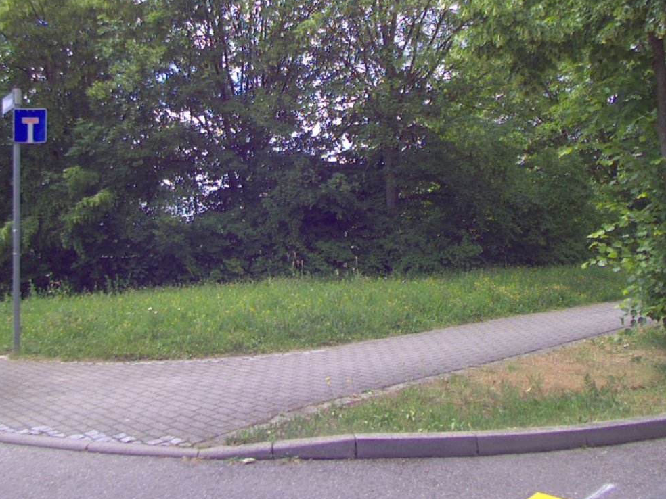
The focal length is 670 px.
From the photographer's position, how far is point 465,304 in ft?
33.8

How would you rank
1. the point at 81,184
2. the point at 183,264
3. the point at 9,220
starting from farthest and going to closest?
1. the point at 183,264
2. the point at 81,184
3. the point at 9,220

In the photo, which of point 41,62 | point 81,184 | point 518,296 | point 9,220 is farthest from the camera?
point 41,62

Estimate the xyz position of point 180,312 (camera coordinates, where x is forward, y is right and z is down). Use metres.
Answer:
(8.38, -1.93, 0.77)

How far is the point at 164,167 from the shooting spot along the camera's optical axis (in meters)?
16.7

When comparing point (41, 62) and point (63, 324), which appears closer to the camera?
point (63, 324)

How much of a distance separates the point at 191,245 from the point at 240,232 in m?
1.34

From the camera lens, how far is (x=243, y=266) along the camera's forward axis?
655 inches

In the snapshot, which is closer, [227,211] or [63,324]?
[63,324]

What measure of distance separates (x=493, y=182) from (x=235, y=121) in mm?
7366

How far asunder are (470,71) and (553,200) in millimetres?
4243

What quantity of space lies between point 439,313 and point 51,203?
33.0 ft

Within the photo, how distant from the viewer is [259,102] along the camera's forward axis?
1586 cm

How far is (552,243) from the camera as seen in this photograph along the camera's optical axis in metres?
20.0

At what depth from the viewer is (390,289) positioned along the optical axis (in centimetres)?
1060

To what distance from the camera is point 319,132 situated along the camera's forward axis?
2304 cm

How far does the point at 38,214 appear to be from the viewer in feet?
49.3

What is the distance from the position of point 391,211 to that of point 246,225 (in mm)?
3857

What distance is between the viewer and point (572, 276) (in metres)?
14.0

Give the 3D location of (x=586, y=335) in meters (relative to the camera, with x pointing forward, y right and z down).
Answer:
(8.56, 2.96, 0.96)

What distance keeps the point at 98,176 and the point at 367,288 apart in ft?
28.0

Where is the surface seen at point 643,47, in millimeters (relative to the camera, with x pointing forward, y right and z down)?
(7807, 3353, -2142)

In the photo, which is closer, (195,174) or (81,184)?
(81,184)
